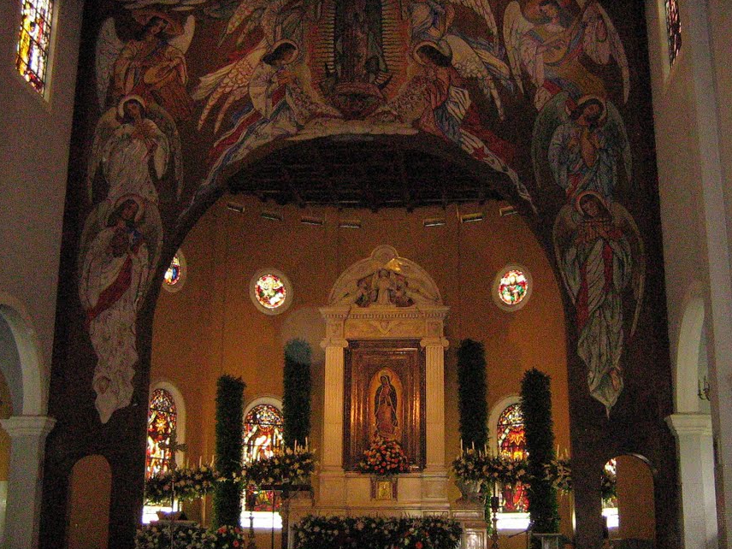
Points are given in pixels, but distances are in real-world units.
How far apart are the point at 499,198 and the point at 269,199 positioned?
6.25 m

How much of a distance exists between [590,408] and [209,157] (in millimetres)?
8167

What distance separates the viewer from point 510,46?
1813 centimetres

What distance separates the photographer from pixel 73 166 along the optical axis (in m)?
17.8

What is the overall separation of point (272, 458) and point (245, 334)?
665cm

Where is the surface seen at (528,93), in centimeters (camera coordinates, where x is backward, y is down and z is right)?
(-1813, -324, 292)

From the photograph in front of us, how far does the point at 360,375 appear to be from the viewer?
82.6ft

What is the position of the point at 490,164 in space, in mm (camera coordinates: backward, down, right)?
(-18495, -2010, 2275)

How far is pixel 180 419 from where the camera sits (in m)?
25.0

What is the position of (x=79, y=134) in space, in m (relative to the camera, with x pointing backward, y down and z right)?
(-17.95, -2.48, -5.09)

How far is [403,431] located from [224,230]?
24.1 ft

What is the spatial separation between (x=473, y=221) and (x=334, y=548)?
36.2 feet

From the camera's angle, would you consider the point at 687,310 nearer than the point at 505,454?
Yes

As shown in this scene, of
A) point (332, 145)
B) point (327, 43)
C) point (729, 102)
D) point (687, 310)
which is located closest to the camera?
point (729, 102)

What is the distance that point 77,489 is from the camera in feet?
61.9

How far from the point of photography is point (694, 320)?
1577 cm

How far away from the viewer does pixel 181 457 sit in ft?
81.2

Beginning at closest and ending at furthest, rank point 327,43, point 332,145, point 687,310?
point 687,310 < point 327,43 < point 332,145

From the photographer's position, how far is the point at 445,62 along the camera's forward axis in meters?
18.5

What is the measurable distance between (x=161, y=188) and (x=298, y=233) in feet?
31.8

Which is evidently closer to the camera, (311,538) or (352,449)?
(311,538)

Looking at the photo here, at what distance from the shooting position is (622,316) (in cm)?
1694

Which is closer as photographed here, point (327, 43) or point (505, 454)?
point (327, 43)
